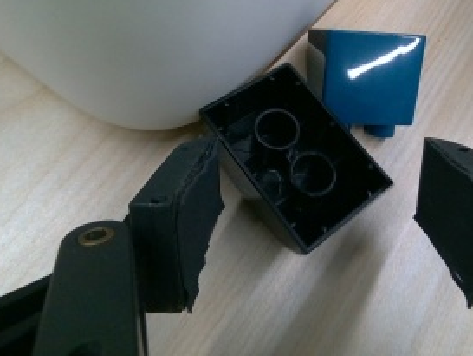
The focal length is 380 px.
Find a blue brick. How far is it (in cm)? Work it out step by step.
Location: (371, 80)
Endpoints: (360, 126), (367, 32)
Size in the image = √((367 − 360)² + (126 − 32)²) = 94 px
Actual size ≈ 2.9 cm
Depth = focal length × actual size ÷ size in the image = 380 × 2.9 ÷ 94 = 11.7 cm
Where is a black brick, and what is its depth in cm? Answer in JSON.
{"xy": [298, 167], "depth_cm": 9.0}
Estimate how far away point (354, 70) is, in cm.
11.6
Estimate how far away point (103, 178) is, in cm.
11.5
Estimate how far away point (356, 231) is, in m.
0.120
